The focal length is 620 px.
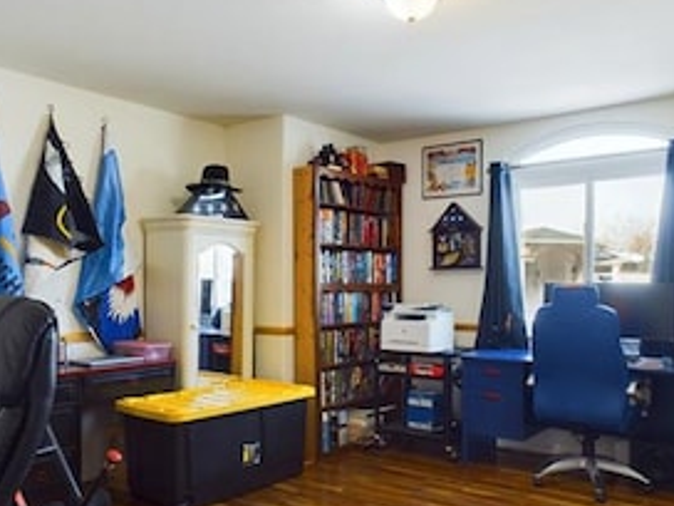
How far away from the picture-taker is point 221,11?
267 cm

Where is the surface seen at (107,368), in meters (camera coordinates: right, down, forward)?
(-1.22, 0.63, 3.31)

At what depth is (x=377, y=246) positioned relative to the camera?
479 cm

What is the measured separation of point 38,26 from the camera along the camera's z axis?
2.82 metres

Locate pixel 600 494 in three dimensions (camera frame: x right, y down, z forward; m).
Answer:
(1.42, 1.31, 3.27)

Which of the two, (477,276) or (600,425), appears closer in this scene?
(600,425)

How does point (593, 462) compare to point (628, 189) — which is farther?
point (628, 189)

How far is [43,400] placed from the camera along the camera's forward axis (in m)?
1.47

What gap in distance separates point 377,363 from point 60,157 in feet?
8.18

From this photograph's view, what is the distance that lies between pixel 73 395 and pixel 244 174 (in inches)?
77.1

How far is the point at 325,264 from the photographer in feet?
14.2

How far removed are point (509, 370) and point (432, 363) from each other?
0.58 metres

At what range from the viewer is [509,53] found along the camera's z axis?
10.3ft

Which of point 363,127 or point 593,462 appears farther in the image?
point 363,127

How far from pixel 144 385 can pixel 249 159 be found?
174 cm

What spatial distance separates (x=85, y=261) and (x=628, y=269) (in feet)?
11.1

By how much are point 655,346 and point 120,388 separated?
3.15m

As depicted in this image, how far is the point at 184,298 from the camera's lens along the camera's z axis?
3780 mm

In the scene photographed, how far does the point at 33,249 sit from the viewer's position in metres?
3.45

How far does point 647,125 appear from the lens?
13.0 feet

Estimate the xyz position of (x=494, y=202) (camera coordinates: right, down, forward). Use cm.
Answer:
(113, -35, 443)
